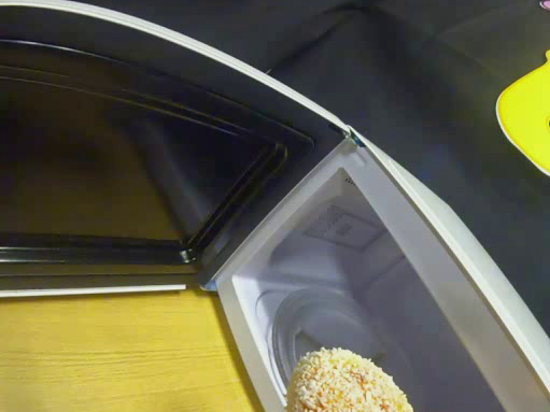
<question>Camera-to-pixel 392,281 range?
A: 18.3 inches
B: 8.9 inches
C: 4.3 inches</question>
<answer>A</answer>
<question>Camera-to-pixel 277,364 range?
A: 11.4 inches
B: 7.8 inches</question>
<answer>A</answer>
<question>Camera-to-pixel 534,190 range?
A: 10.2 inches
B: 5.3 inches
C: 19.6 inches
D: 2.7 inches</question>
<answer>C</answer>
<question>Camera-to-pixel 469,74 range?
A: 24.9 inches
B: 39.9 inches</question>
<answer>A</answer>
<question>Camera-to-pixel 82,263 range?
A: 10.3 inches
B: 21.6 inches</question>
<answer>A</answer>
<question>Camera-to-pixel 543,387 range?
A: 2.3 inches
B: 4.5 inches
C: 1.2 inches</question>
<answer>B</answer>
